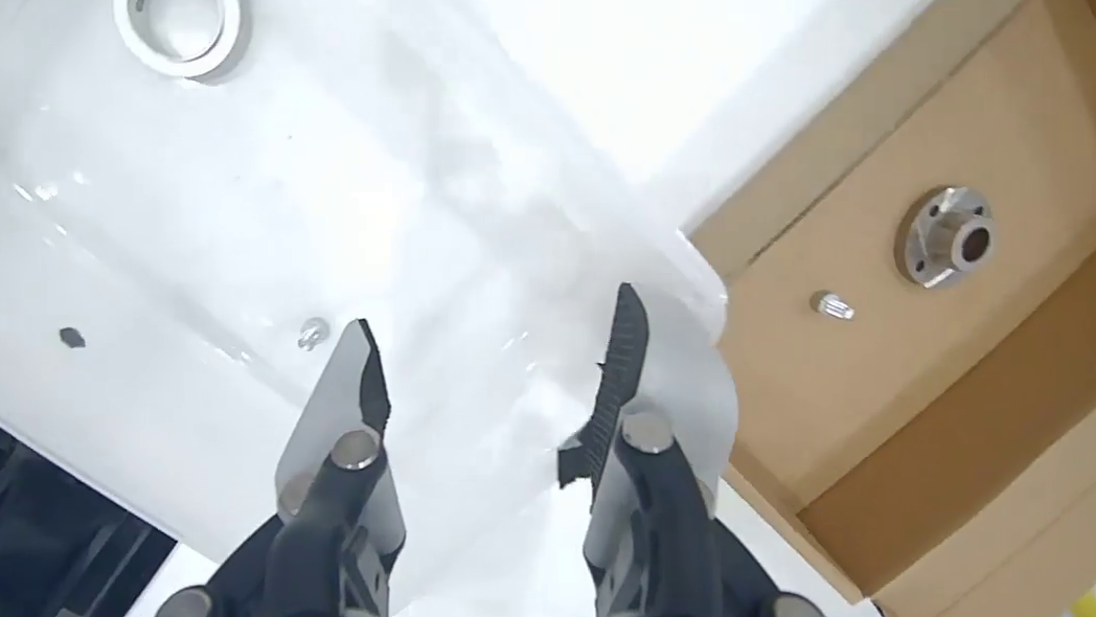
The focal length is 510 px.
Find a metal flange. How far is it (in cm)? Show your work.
Pixel: (944, 236)
Edges: (895, 255), (991, 212)
Size in pixels = sqrt((991 - 895)^2 + (255 - 212)^2) = 105 px
Actual size: about 5.4 cm
Depth = focal length * actual size / size in pixels = 510 * 5.4 / 105 = 26.2 cm
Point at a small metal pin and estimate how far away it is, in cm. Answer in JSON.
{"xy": [830, 306], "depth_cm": 28.1}
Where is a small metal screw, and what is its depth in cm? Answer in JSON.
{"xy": [312, 337], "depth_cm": 26.3}
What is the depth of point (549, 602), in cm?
33.9
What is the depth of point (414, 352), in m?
0.272
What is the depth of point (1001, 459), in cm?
26.5
